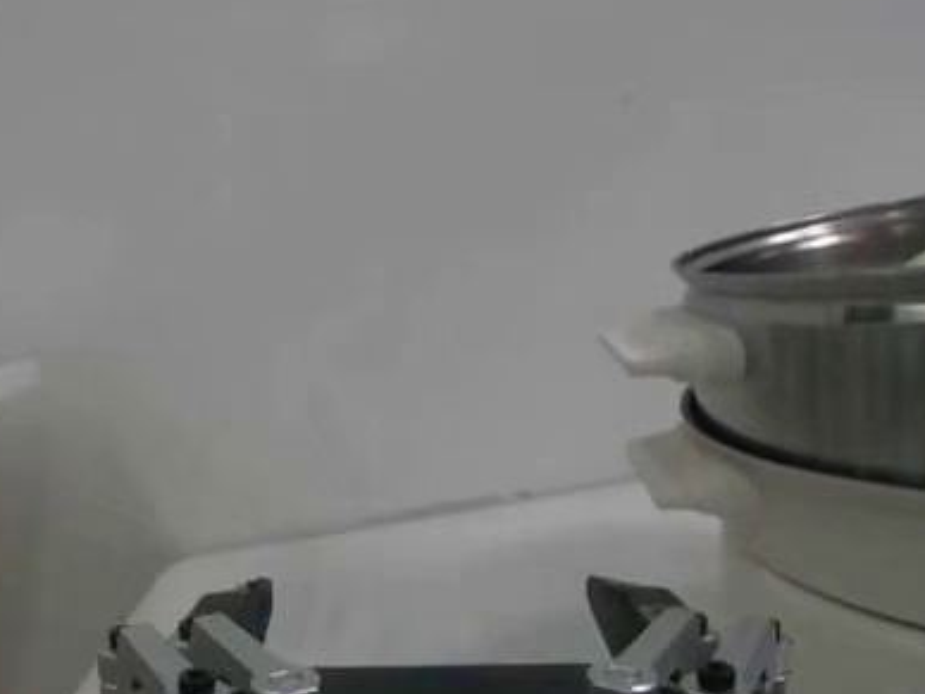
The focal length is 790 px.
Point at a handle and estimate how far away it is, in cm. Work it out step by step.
Position in the image: (678, 347)
Edges: (606, 345), (742, 345)
Apparent size = 742 - 606 = 136 px
True size ≈ 5.5 cm
Depth = focal length · true size / apparent size = 790 · 5.5 / 136 = 31.9 cm
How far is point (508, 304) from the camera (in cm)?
68.2
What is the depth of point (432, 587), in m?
0.581
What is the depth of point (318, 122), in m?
0.651
